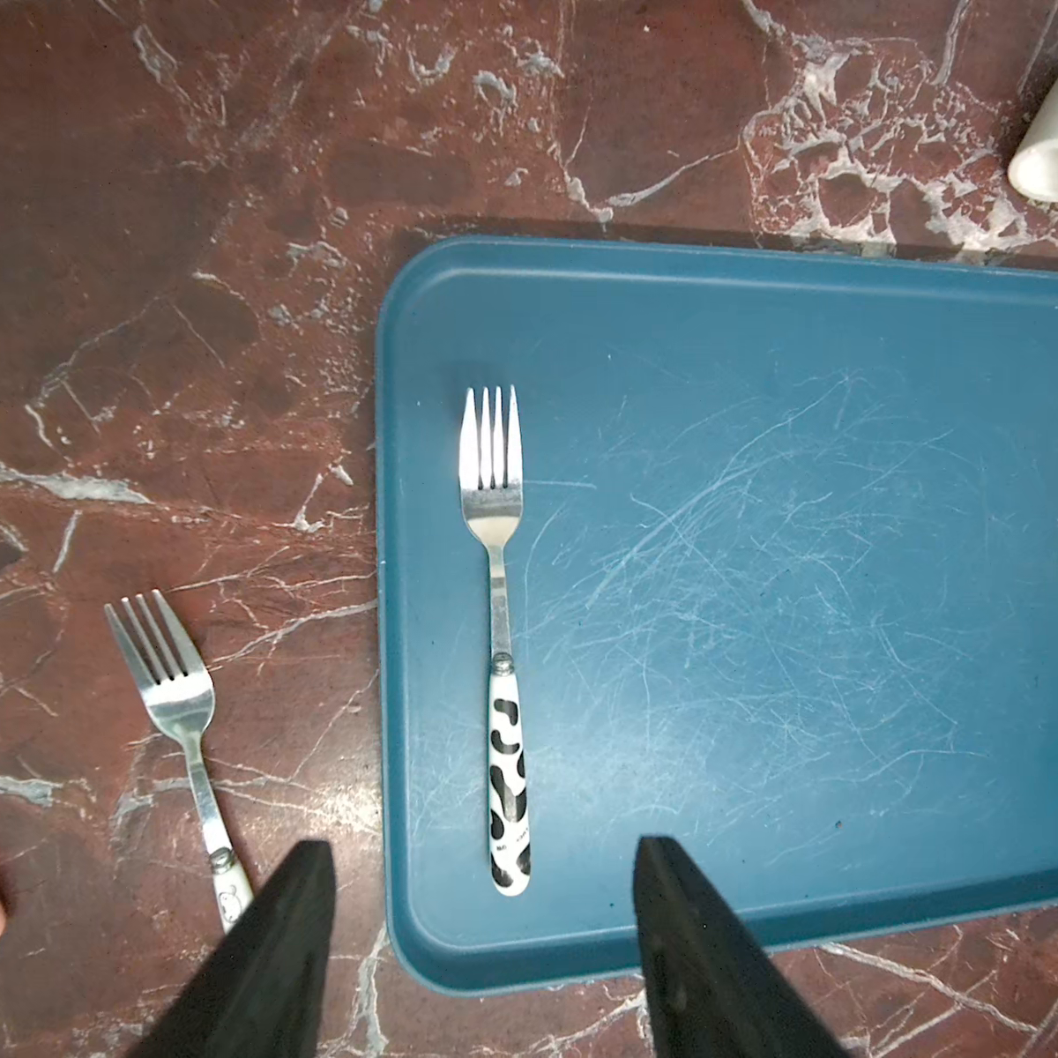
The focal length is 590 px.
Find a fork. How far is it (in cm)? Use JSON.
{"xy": [493, 465], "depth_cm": 22.1}
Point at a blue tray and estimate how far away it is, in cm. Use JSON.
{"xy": [851, 553], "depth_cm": 25.3}
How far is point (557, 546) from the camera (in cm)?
23.0
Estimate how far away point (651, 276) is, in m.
0.231
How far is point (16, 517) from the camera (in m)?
0.203
